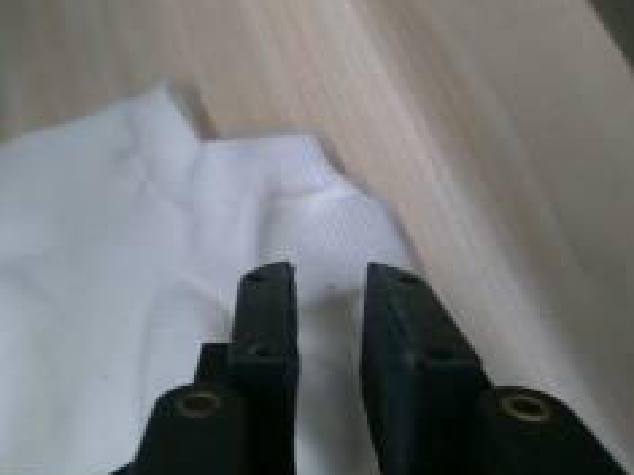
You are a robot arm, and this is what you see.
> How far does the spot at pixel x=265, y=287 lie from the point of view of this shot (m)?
0.090 metres.
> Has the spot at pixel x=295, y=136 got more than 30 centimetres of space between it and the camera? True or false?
False.
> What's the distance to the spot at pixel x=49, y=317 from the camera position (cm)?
13.0 centimetres.
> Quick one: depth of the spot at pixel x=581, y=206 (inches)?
5.2 inches.
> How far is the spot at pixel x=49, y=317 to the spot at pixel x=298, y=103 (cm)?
7.7 centimetres.
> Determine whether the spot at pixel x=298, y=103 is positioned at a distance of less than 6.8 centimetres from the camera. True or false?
False.
